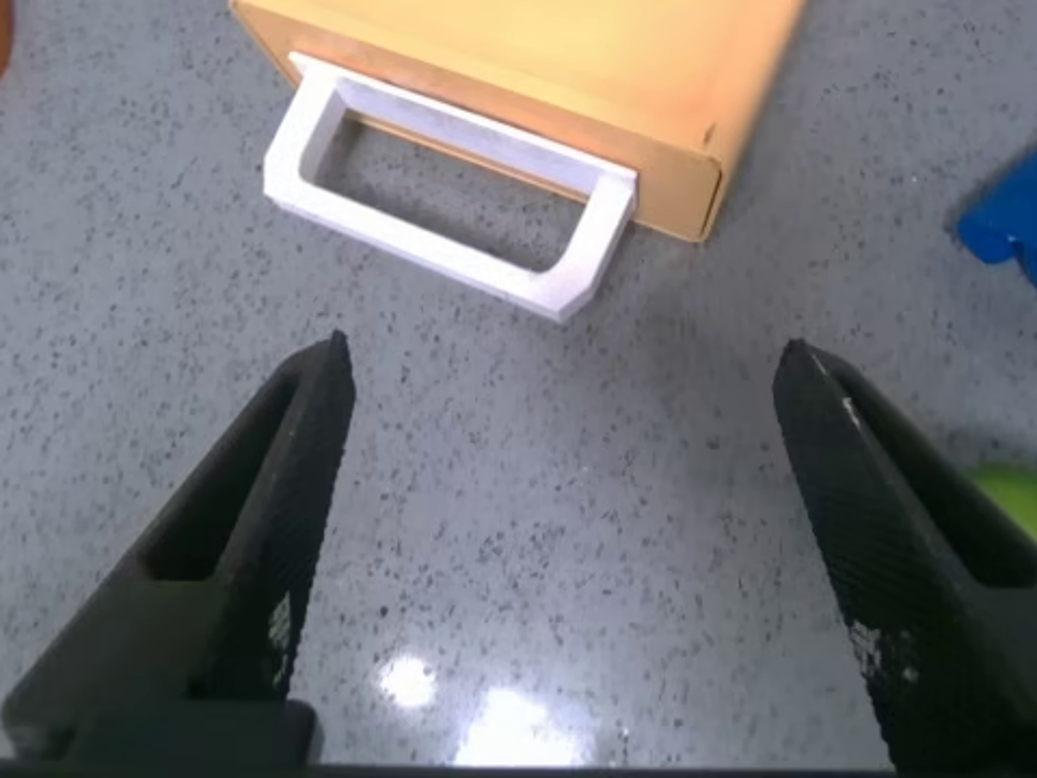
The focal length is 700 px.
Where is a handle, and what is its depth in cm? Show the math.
Position in the image: (554, 290)
Opposite edges: (414, 259), (468, 113)
Size in pixels = √((468 − 414)² + (259 − 113)²) = 156 px
Actual size ≈ 5.8 cm
Distance = focal length × actual size / size in pixels = 700 × 5.8 / 156 = 26.0 cm
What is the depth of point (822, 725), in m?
0.262
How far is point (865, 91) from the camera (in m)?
0.297
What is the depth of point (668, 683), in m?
0.273
